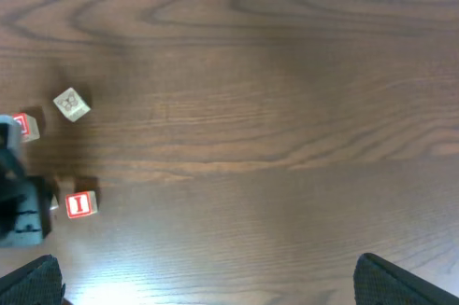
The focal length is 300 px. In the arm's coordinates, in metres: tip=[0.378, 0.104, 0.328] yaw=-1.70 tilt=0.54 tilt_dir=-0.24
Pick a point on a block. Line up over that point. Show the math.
Block: pixel (72, 106)
Where the gripper would land: (188, 217)
Error right in the picture ≈ -0.156 m
Error up in the picture ≈ 0.145 m
Picture right, in the arm's axes = (cos(yaw), sin(yaw)) = (cos(-1.70), sin(-1.70)) = (-0.129, -0.992)
Picture up, in the arm's axes = (-sin(yaw), cos(yaw)) = (0.992, -0.129)
Move = error right · picture right + error up · picture up = -0.156 · (-0.129, -0.992) + 0.145 · (0.992, -0.129) = (0.164, 0.136) m
Goal = tip + move = (0.378, 0.104) + (0.164, 0.136) = (0.542, 0.240) m
Distance to move = √(0.164² + 0.136²) = 0.213 m
Lined up before moving (within 0.02 m)? 0.213 ≥ 0.02, so no
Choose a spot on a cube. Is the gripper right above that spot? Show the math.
Cube: pixel (31, 134)
Where the gripper would land: (188, 217)
Error right in the picture ≈ -0.212 m
Error up in the picture ≈ 0.109 m
Picture right, in the arm's axes = (cos(yaw), sin(yaw)) = (cos(-1.70), sin(-1.70)) = (-0.129, -0.992)
Picture up, in the arm's axes = (-sin(yaw), cos(yaw)) = (0.992, -0.129)
Move = error right · picture right + error up · picture up = -0.212 · (-0.129, -0.992) + 0.109 · (0.992, -0.129) = (0.135, 0.196) m
Goal = tip + move = (0.378, 0.104) + (0.135, 0.196) = (0.513, 0.300) m
Distance to move = √(0.135² + 0.196²) = 0.238 m
Lined up (within 0.02 m)? 0.238 ≥ 0.02, so no
